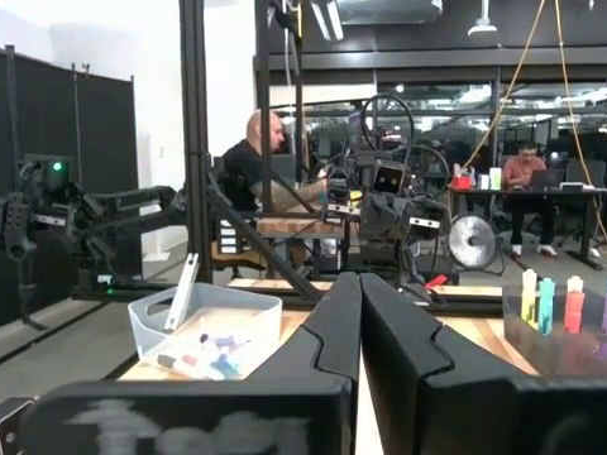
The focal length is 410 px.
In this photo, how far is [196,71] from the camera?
74.1 cm

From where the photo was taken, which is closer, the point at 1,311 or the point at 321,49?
the point at 1,311

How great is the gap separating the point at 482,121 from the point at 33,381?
164.83 inches

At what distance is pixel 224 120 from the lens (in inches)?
155.37

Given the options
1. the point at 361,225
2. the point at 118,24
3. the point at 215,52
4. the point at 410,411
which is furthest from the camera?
the point at 215,52

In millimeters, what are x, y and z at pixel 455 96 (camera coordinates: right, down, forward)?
(1552, -1331, 4093)

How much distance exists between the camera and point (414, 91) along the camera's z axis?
4161 mm

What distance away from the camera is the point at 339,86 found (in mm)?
4295

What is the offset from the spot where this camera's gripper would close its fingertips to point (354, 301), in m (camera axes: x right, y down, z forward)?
(-0.006, -0.002, -0.022)

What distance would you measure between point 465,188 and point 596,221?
1.538 meters

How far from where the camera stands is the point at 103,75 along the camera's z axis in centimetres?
350.4

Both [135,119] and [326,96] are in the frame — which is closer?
[135,119]

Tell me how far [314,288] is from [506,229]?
14.071 ft

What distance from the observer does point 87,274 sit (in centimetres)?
86.1

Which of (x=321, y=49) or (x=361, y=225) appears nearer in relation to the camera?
(x=361, y=225)

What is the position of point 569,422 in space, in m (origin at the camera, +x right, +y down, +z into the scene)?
(0.024, 0.018, 0.036)

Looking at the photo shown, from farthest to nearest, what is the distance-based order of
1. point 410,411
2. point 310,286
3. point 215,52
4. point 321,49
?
point 321,49 > point 215,52 > point 310,286 > point 410,411

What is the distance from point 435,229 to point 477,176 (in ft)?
12.650

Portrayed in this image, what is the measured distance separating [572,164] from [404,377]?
16.145 ft

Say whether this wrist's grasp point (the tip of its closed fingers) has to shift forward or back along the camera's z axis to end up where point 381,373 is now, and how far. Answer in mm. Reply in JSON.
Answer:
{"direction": "back", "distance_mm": 25}

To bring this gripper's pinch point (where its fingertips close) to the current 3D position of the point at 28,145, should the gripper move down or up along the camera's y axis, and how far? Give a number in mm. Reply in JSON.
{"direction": "up", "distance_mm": 541}

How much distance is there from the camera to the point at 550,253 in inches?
167.69

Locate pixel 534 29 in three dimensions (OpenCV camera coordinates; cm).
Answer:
(220.7, -189.2, 377.3)

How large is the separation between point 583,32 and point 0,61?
15.572 ft

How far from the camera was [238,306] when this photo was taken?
73.9 centimetres

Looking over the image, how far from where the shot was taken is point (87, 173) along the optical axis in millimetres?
3156

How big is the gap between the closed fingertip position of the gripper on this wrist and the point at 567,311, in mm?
518
